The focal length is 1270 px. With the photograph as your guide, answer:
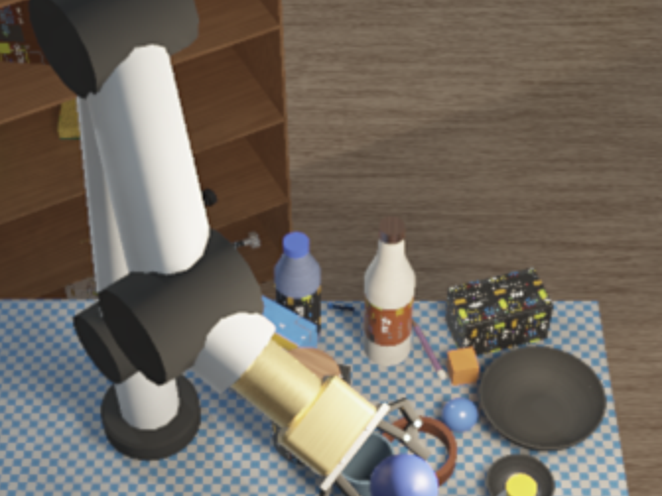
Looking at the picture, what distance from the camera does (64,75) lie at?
1.029 meters

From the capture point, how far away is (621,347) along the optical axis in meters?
2.789

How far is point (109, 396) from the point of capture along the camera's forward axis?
1.542 meters

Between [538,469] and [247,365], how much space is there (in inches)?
23.59

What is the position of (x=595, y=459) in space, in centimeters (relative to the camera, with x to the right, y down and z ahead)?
(31.6, 25.3, 152.0)

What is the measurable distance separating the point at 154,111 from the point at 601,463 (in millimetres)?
786

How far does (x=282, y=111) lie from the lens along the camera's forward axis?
8.431ft

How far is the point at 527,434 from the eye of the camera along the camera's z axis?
1.540 m

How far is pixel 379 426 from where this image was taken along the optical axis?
1.053 m

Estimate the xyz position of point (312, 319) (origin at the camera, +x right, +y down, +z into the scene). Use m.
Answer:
(-0.024, 0.091, 1.594)

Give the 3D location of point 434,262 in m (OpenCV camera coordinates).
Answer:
(0.239, 0.035, 2.955)

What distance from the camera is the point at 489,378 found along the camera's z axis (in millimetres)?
1560

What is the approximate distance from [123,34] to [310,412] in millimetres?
336

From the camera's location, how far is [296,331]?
1.533 m

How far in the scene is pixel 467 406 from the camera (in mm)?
1523
